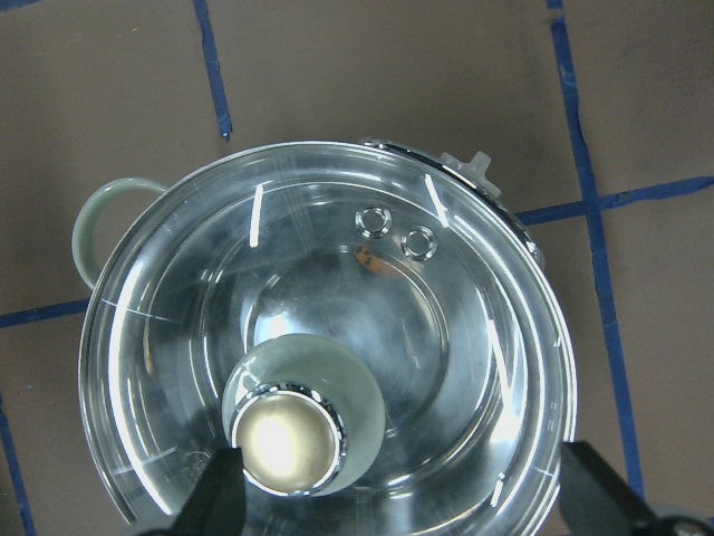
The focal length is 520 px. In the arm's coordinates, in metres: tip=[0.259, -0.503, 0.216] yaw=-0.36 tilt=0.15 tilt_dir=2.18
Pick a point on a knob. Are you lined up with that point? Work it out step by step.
Knob: pixel (287, 439)
Spot straight below the gripper: (412, 349)
Error right in the image ≈ -0.042 m
Error up in the image ≈ -0.005 m
Image right, in the arm's axes = (cos(yaw), sin(yaw)) = (cos(-0.36), sin(-0.36)) = (0.936, -0.352)
Image up, in the arm's axes = (-sin(yaw), cos(yaw)) = (0.352, 0.936)
Move = error right × image right + error up × image up = -0.042 × (0.936, -0.352) + (-0.005) × (0.352, 0.936) = (-0.041, 0.010) m
New position = tip + move = (0.259, -0.503) + (-0.041, 0.010) = (0.218, -0.493) m
Distance to move = √((-0.041)² + 0.010²) = 0.042 m
Lined up (within 0.02 m)? 0.042 ≥ 0.02, so no
